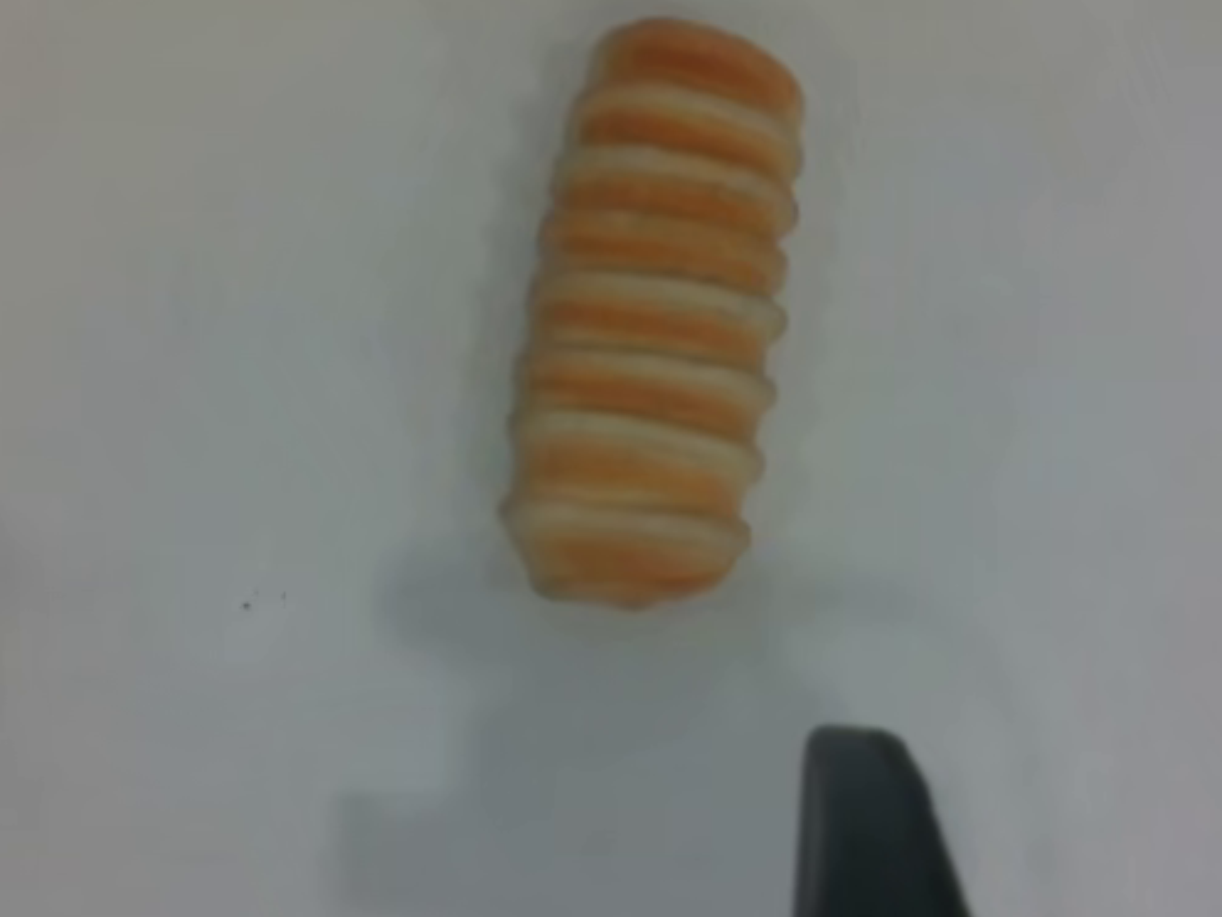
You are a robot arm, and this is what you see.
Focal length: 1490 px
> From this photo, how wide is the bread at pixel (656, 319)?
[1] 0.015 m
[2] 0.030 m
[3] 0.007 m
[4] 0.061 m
[4]
